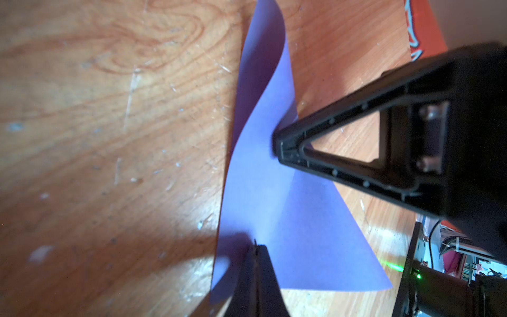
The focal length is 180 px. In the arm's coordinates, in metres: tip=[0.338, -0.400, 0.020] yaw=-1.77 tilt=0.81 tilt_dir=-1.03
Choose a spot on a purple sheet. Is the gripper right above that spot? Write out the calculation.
Purple sheet: pixel (274, 214)
Where the gripper would land: (253, 253)
Error right in the image ≈ 0.016 m
Error up in the image ≈ 0.017 m
Image right, in the arm's axes = (cos(yaw), sin(yaw)) = (cos(-1.77), sin(-1.77)) = (-0.198, -0.980)
Image up, in the arm's axes = (-sin(yaw), cos(yaw)) = (0.980, -0.198)
Move = error right * image right + error up * image up = 0.016 * (-0.198, -0.980) + 0.017 * (0.980, -0.198) = (0.013, -0.019) m
New position = tip + move = (0.338, -0.400) + (0.013, -0.019) = (0.351, -0.419) m
Length of the move = sqrt(0.013^2 + (-0.019)^2) = 0.023 m
Lined up (within 0.02 m)? 0.023 >= 0.02, so no
